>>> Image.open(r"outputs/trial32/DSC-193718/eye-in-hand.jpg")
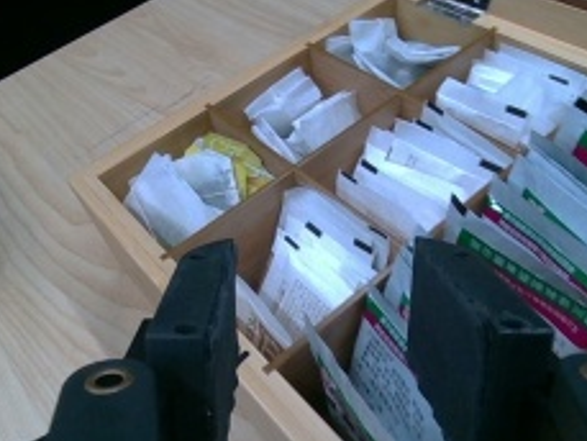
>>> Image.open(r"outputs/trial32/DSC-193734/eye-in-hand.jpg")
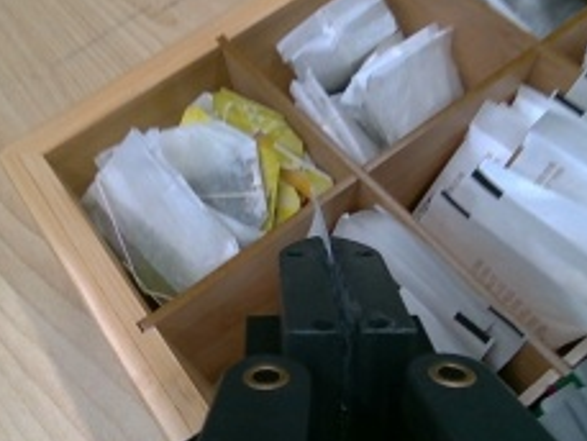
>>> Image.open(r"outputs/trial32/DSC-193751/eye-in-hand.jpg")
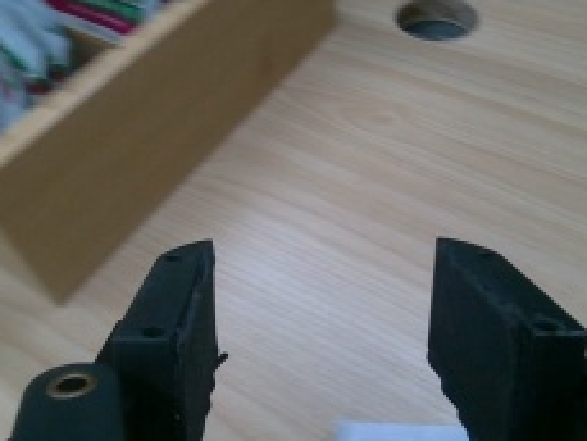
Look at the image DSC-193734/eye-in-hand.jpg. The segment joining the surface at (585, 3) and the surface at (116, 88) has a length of 16 cm.
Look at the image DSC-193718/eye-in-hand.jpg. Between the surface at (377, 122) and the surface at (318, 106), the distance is 4 cm.
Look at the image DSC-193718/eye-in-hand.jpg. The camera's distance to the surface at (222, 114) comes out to 29 cm.
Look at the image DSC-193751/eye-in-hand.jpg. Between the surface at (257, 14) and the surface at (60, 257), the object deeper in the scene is the surface at (257, 14).
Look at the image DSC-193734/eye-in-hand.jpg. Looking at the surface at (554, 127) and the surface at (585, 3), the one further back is the surface at (585, 3).
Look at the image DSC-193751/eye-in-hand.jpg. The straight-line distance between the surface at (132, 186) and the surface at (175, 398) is 18 cm.
